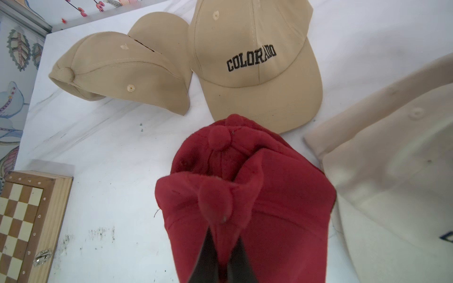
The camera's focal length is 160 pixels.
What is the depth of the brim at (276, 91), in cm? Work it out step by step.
True span ≈ 16.3 cm
Opposite edges: (212, 115), (320, 76)
Apparent span = √((320 − 212)² + (115 − 76)²) = 115 px
Distance = focal length × true span ÷ apparent span = 160 × 16.3 ÷ 115 = 22.7 cm
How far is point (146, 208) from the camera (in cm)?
24.8
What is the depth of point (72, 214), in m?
0.277
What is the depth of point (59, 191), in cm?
27.0
